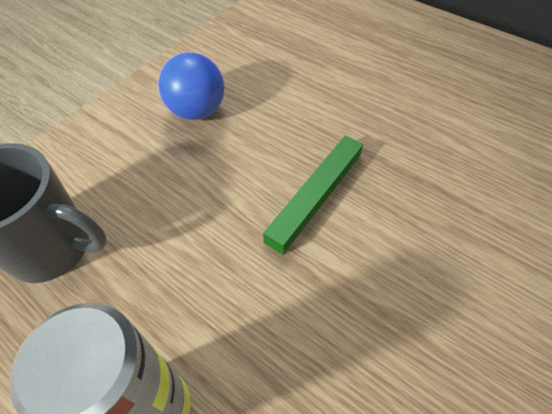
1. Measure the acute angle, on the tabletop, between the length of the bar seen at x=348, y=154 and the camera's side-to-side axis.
Around 55 deg
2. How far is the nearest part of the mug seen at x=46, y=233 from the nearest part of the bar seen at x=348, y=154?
Around 4.8 inches
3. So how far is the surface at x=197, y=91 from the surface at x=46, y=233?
Around 7.3 inches
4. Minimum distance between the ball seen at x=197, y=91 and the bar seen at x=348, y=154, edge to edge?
Around 4.9 inches
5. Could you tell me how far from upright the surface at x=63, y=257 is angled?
Around 4 deg
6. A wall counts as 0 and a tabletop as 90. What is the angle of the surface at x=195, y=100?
Around 14 deg
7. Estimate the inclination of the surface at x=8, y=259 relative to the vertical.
Around 3 deg
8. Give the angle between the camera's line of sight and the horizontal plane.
Around 56 deg
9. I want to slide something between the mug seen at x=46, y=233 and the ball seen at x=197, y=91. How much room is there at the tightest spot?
Around 5.1 inches
